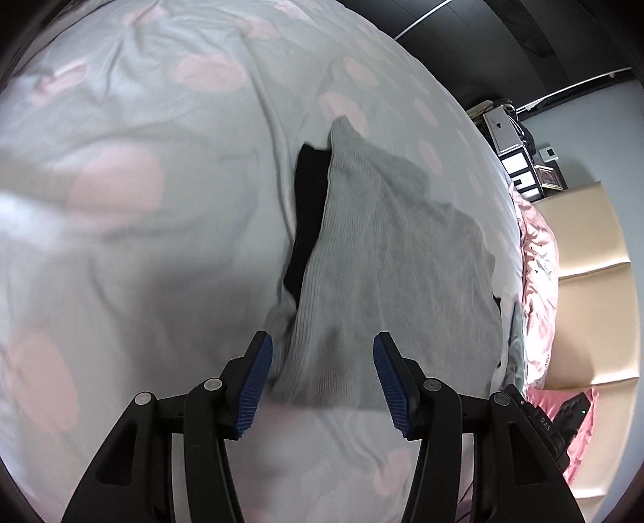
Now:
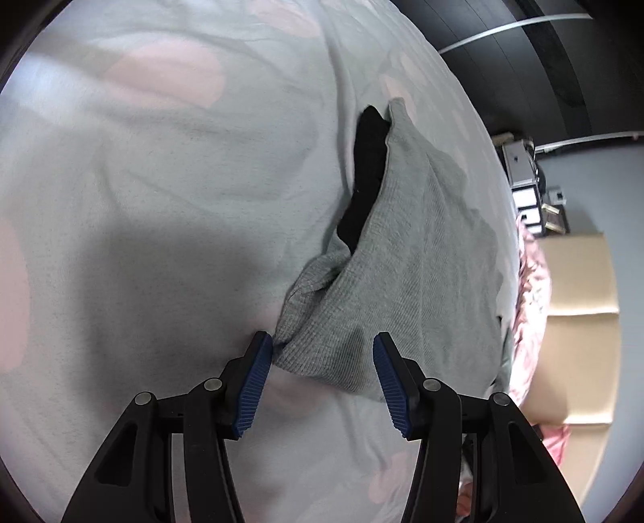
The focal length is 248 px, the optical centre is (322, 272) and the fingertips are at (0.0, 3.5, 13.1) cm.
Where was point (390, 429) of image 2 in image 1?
[384, 430]
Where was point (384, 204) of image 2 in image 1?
[320, 250]
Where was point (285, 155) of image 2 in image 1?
[230, 227]
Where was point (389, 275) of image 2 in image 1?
[340, 307]
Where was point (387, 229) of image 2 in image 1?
[325, 272]
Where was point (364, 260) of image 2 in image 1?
[309, 304]
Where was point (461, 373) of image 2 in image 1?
[455, 368]
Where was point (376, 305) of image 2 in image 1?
[337, 334]
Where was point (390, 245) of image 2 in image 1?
[333, 283]
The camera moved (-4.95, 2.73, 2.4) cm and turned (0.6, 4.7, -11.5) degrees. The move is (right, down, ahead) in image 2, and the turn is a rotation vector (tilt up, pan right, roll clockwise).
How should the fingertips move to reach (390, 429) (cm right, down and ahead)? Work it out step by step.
Match in image 1: (384, 430)
Lens distortion: too large to triangulate
Depth by eye: about 16.5 cm
Right of the camera: about 5.5 cm
Down from the camera: about 12.6 cm
From the fingertips = (right, down, depth) - fingertips = (5.5, 12.6, 16.5) - (0.0, 3.5, 13.1) = (5.5, 9.1, 3.4) cm
Between the fingers? no
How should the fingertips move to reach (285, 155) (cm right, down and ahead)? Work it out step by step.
Match in image 1: (230, 227)
Lens distortion: small
Corrected for the turn = (230, 227) rotated by (-0.6, -4.7, 11.5) degrees = (218, 208)
Parallax in x = 218 - 285 = -67 px
Pixels from centre = 218 - 322 = -104 px
Depth = (focal length * move right - pixels from centre * move ahead) / parallax = (248 * (-4.95) - (-104) * 2.4) / (-67) = (-1227.6 - (-249.6)) / (-67) = -978 / (-67) = 14.6 cm
Right of the camera: about -2.4 cm
Down from the camera: about -7.5 cm
From the fingertips = (right, down, depth) - fingertips = (-2.4, -7.5, 14.6) - (0.0, 3.5, 13.1) = (-2.4, -11.0, 1.5) cm
Between the fingers? no
